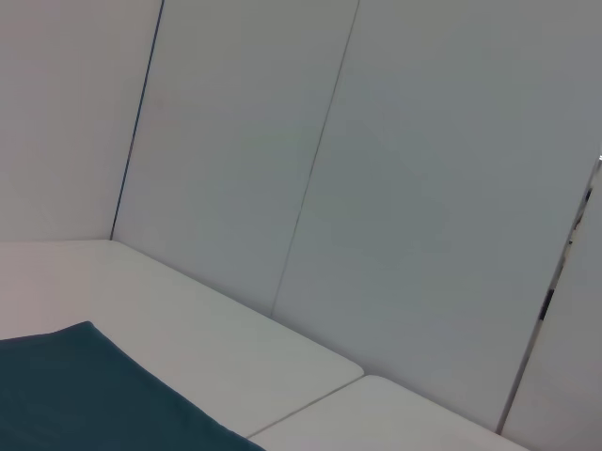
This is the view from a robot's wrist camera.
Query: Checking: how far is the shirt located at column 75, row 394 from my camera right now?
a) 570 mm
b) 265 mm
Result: a) 570 mm
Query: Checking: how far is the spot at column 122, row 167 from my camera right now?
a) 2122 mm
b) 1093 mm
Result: b) 1093 mm
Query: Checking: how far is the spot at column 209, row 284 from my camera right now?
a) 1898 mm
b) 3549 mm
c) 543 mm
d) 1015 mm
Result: d) 1015 mm
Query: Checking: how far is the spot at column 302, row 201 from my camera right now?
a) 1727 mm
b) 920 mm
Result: b) 920 mm
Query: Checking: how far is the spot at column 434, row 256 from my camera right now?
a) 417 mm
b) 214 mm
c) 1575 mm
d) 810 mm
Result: d) 810 mm
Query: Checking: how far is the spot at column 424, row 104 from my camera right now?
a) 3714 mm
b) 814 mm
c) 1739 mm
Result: b) 814 mm
